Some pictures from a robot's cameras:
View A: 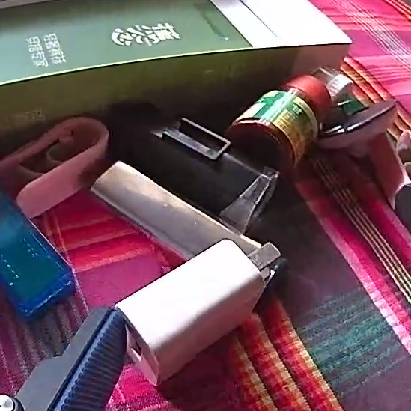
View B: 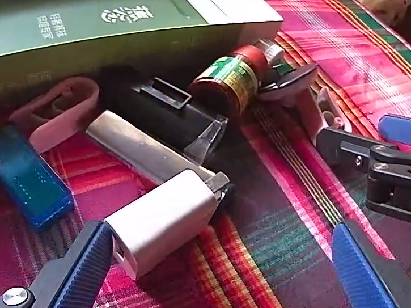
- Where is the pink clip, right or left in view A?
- Left
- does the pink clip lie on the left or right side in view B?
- Left
